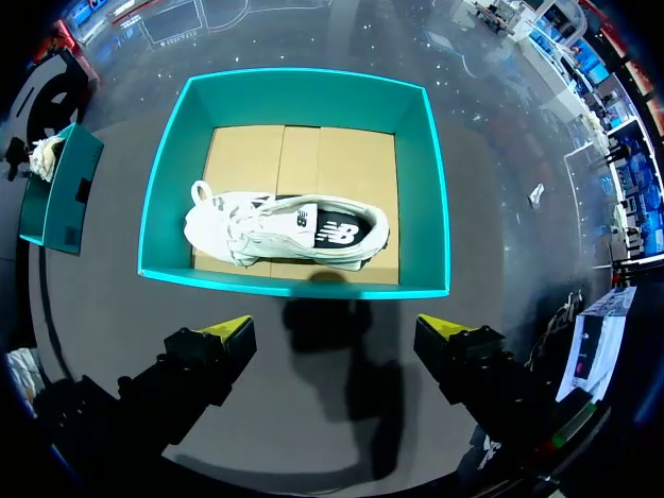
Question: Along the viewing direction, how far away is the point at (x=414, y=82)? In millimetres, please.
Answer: 423

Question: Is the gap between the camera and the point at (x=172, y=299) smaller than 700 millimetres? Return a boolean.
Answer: True

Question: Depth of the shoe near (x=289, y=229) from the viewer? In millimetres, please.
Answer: 253

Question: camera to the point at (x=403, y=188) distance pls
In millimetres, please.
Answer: 355

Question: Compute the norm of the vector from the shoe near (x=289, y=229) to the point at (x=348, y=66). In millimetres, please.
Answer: 447

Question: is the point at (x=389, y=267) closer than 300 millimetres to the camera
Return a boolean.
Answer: False

